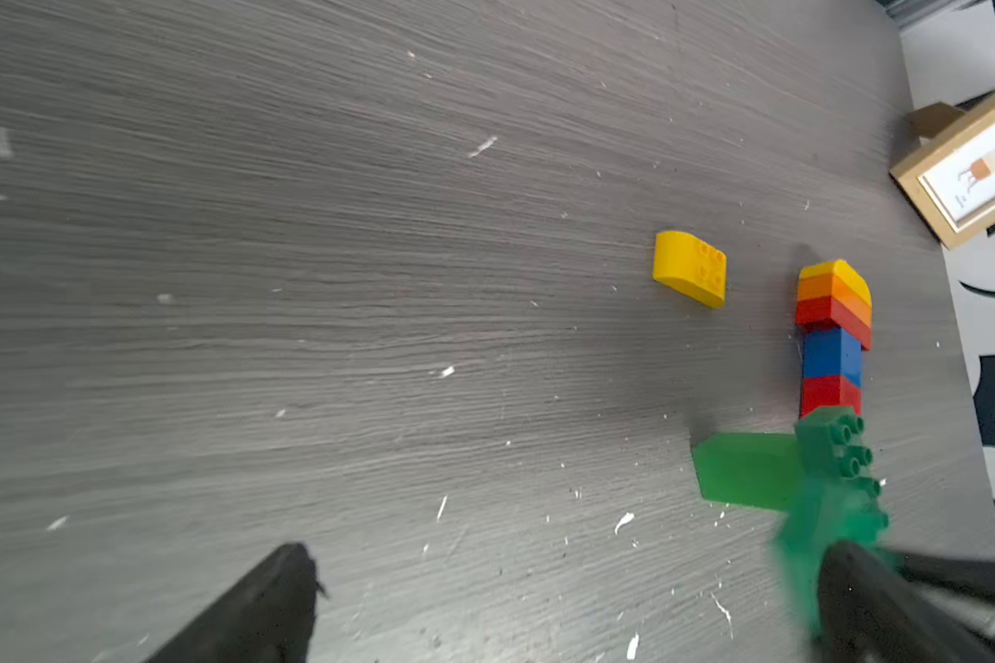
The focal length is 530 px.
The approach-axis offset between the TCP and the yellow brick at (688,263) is 253 millimeters.
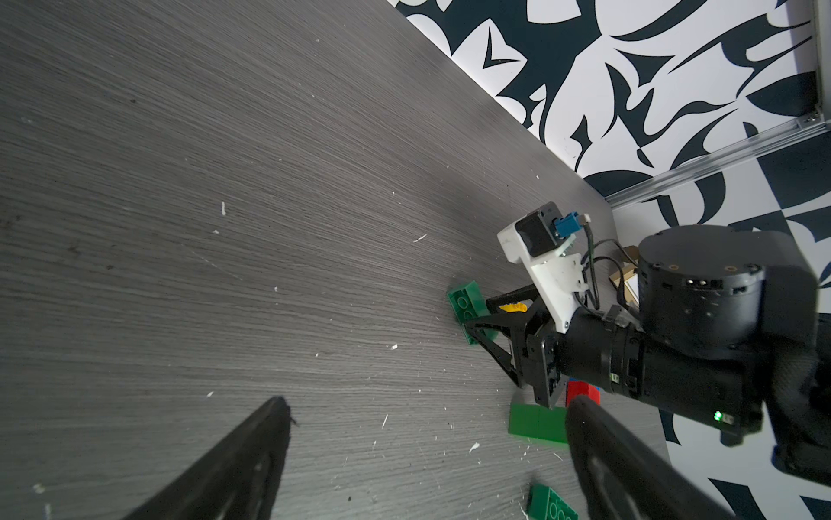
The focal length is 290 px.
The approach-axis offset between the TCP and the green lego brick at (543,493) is 107 millimeters.
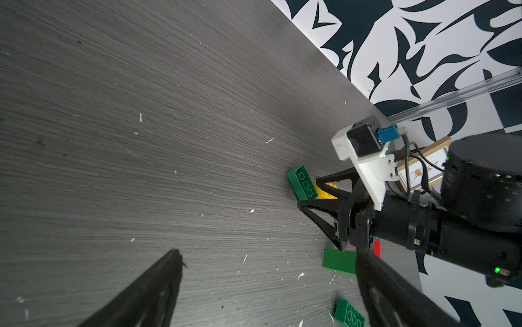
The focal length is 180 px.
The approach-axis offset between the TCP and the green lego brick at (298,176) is 205 millimeters.
